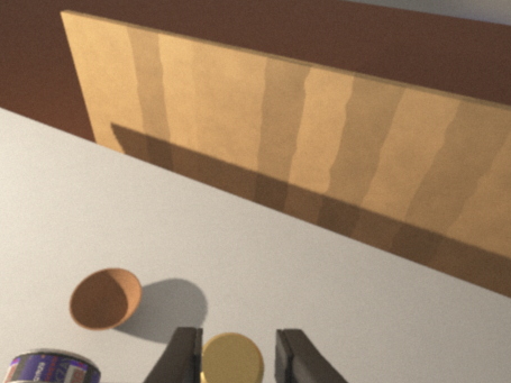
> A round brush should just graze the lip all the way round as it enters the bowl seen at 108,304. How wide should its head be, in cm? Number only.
8.0
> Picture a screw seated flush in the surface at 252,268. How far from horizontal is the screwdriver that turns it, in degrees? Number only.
90
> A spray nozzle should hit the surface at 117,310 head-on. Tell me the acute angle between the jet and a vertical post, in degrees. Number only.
0
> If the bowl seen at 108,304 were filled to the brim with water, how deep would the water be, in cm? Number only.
2.9
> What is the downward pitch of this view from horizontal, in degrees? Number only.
42
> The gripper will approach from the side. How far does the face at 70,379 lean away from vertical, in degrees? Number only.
48
